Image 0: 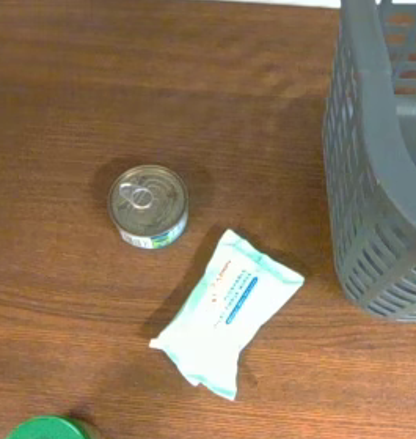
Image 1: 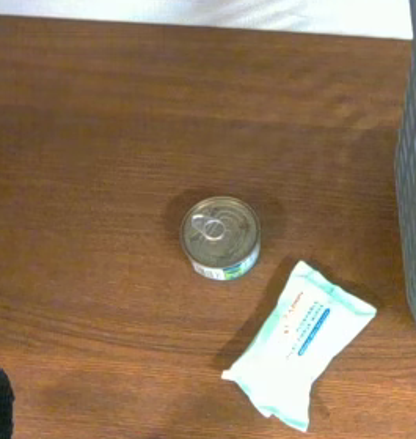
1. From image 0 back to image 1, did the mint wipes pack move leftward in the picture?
no
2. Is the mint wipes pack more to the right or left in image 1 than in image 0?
right
